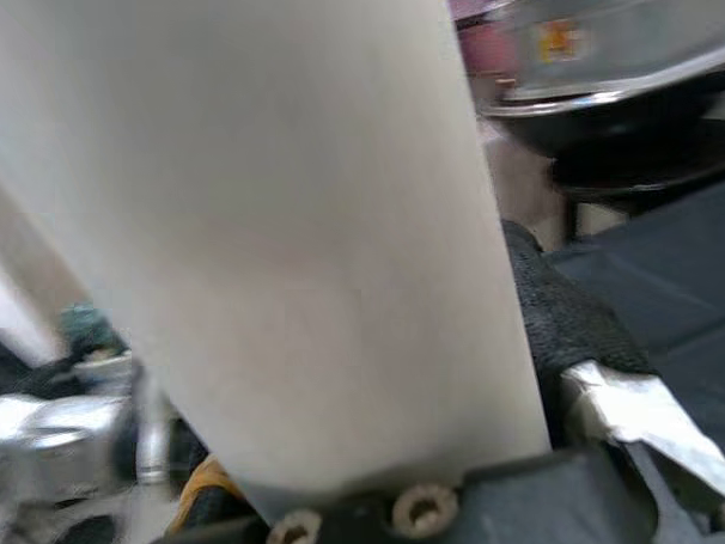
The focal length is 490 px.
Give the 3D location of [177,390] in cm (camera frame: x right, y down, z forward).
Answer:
(-2.3, 1.5, 6.2)

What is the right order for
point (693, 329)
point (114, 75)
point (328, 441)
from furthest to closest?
point (693, 329), point (328, 441), point (114, 75)

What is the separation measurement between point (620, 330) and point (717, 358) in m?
0.370

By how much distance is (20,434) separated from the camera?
9.94 inches

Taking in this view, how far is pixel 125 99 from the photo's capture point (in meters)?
0.041

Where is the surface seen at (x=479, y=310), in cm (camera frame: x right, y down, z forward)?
(1.4, 0.5, 6.0)

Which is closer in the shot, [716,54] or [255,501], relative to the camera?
[255,501]

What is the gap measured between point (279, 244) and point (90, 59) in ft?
0.073

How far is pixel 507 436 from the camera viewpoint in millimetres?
69

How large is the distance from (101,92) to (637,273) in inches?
20.87

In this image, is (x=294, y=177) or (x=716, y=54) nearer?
(x=294, y=177)

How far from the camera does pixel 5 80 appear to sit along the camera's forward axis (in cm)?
4.1

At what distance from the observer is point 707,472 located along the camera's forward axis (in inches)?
2.55

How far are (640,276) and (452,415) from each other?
48.8 cm

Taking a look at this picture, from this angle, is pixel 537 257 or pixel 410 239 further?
pixel 537 257

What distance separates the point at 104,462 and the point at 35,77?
10.35 inches

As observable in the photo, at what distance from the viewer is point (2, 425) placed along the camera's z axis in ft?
0.842

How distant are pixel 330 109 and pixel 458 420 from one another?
4.2cm

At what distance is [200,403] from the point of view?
0.200 ft

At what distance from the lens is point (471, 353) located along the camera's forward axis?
6.1cm

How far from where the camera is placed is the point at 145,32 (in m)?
0.039

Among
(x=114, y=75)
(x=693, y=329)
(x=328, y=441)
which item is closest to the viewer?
(x=114, y=75)

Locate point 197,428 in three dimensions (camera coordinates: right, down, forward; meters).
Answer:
(-0.022, 0.021, 0.066)
